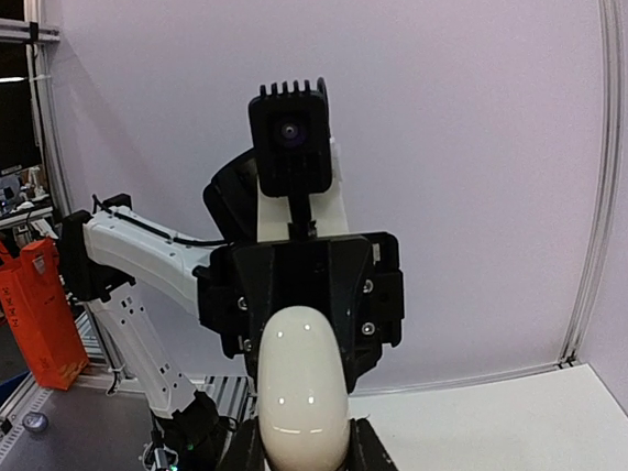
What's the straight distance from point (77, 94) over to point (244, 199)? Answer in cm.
52.4
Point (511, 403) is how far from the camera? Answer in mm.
590
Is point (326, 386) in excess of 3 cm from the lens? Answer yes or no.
Yes
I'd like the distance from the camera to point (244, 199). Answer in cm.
25.7
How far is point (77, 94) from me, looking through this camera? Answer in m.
0.545
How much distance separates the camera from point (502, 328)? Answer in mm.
687
